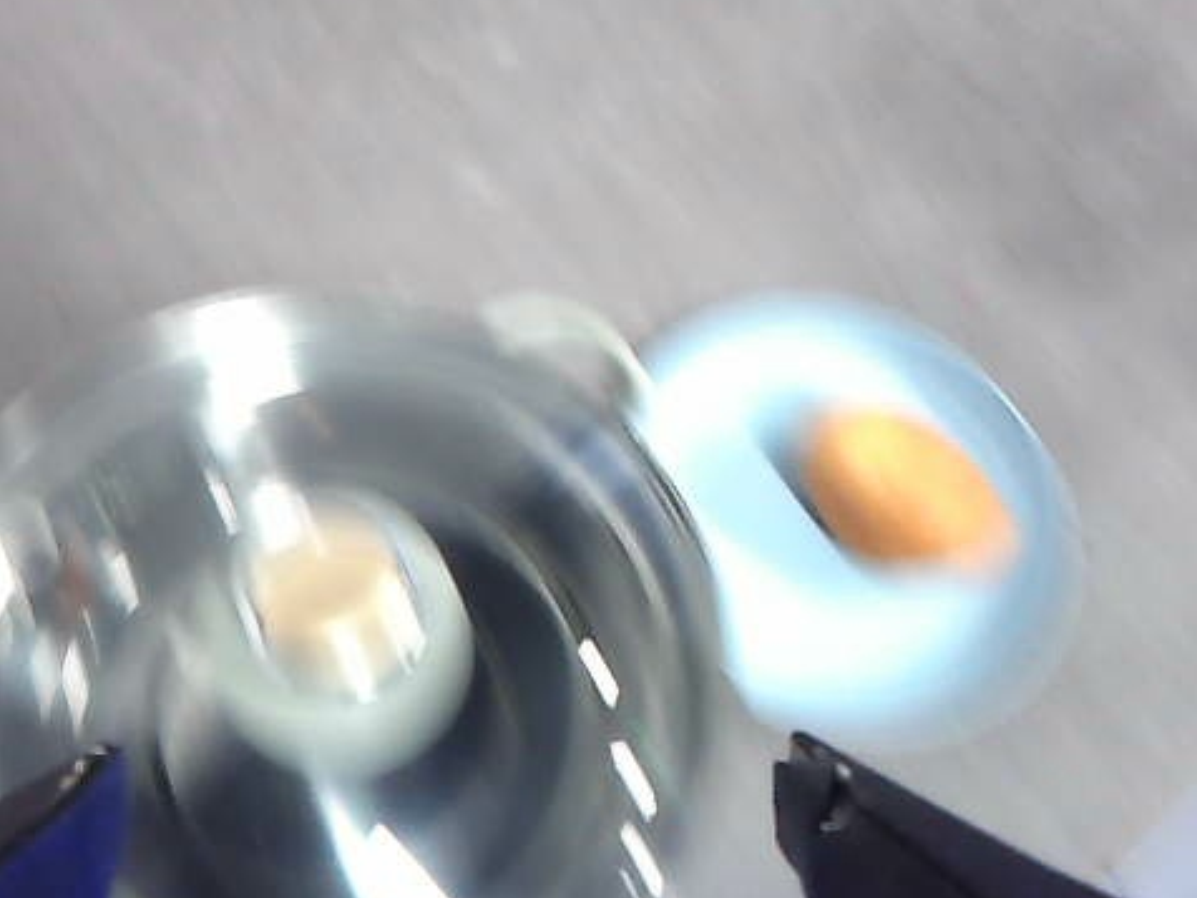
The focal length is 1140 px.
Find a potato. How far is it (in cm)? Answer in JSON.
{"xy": [911, 484], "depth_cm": 46.4}
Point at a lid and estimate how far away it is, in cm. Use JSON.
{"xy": [310, 692], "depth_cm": 29.6}
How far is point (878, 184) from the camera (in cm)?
58.4
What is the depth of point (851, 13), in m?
0.624
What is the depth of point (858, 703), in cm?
48.1
